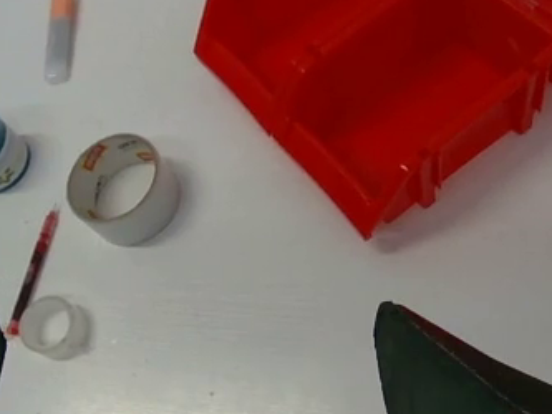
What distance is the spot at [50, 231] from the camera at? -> ~56.4 cm
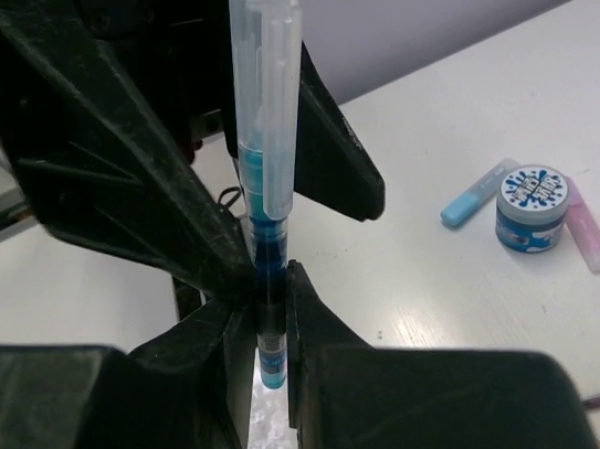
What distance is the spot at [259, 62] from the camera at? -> ~6.6 cm
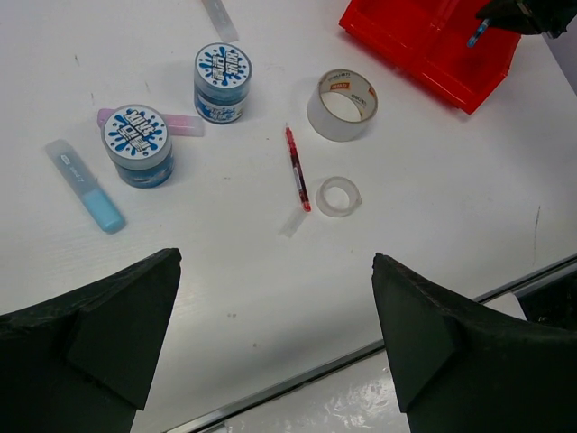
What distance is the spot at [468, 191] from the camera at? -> ~51.3 cm
